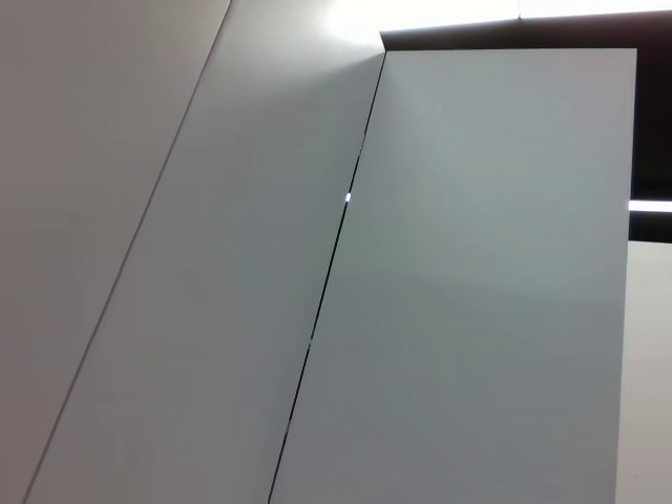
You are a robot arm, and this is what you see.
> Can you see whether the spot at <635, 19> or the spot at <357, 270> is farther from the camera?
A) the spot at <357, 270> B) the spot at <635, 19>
B
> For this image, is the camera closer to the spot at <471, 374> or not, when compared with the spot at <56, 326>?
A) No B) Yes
A
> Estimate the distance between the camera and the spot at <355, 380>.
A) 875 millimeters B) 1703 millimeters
A
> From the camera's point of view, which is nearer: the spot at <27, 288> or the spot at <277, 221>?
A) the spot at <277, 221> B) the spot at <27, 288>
B
